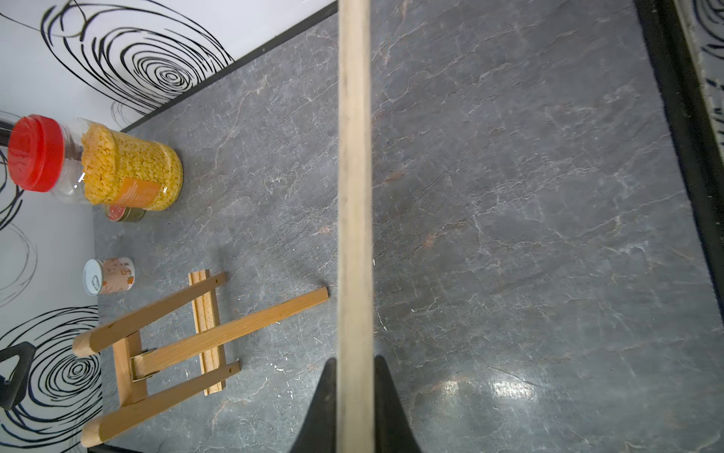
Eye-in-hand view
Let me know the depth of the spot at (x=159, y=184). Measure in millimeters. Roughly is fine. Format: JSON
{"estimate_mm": 499}

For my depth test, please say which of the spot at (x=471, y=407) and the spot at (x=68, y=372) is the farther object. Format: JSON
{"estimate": "spot at (x=68, y=372)"}

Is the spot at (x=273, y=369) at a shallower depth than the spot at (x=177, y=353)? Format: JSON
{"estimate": false}

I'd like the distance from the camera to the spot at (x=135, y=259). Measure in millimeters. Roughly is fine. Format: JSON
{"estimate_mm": 600}

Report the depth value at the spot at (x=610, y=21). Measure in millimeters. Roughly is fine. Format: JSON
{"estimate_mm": 279}

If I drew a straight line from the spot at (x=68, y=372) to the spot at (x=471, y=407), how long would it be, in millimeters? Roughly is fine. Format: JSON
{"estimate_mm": 935}

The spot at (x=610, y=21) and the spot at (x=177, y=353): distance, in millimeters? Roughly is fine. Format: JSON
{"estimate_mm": 581}

